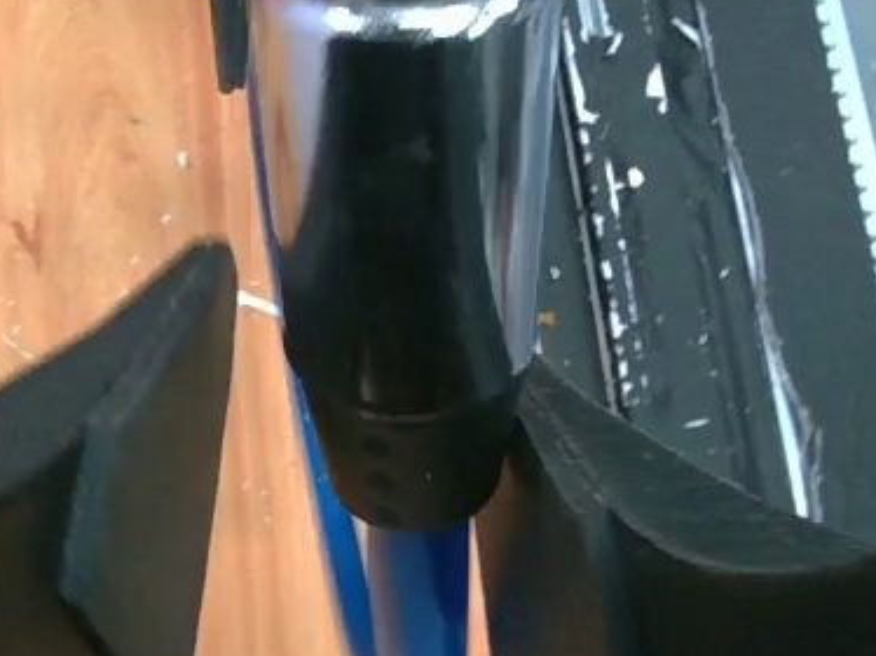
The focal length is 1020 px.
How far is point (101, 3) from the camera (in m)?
0.440
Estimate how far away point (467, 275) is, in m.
0.098
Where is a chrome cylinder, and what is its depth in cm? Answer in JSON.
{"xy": [406, 66], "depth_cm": 8.5}
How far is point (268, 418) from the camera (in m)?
0.405
